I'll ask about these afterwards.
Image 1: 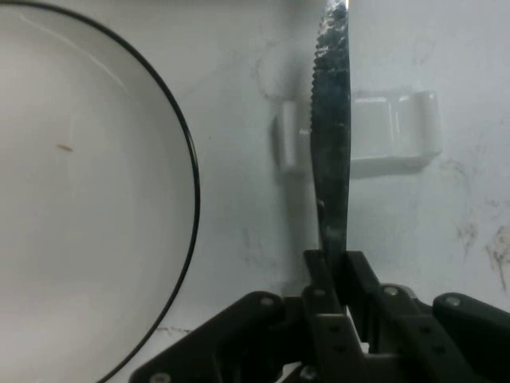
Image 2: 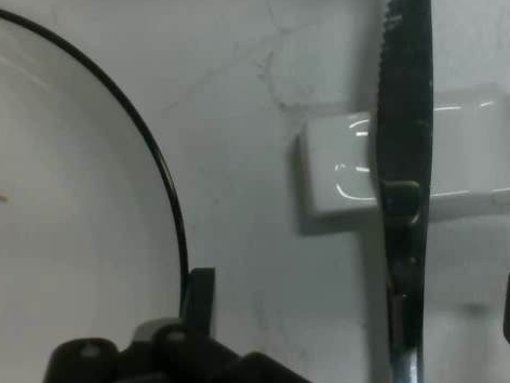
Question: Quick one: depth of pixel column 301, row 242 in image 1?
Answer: Looking through the camera, pixel column 301, row 242 in image 1 is about 22.8cm away.

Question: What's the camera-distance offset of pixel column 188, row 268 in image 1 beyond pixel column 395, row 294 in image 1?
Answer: Behind pixel column 395, row 294 in image 1, at a greater camera distance, sits pixel column 188, row 268 in image 1, by 8.9cm.

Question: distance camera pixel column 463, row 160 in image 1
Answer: The camera's distance to pixel column 463, row 160 in image 1 comes out to 23.3cm.

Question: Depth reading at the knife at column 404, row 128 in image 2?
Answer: The depth of the knife at column 404, row 128 in image 2 is 20.1cm.

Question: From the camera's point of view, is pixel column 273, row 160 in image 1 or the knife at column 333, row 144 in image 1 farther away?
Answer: Between the knife at column 333, row 144 in image 1 and pixel column 273, row 160 in image 1, the more distant from the lens is pixel column 273, row 160 in image 1.

